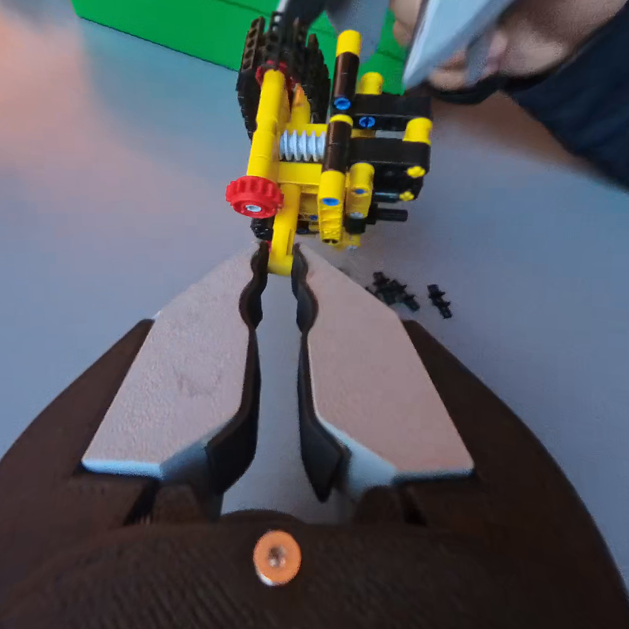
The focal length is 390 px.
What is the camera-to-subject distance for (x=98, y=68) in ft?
0.892

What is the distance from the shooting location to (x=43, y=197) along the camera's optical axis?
0.205 m

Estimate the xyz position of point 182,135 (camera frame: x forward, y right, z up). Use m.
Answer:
(0.253, -0.092, 0.124)

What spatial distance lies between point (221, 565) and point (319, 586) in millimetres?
12

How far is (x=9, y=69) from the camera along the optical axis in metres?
0.251

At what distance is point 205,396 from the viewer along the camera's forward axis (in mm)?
76

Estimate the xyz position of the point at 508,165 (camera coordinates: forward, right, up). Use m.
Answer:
(0.309, 0.146, 0.117)

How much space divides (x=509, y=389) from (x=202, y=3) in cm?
32.0

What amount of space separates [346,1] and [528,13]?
10.3 cm

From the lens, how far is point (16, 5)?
0.291 metres

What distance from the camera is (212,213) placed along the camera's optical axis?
0.225 meters

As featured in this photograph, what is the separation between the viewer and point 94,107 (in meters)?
0.250

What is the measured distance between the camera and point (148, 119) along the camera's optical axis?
254mm

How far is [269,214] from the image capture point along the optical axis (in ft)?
0.404

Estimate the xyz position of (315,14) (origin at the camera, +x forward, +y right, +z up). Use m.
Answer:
(0.143, 0.000, 0.116)
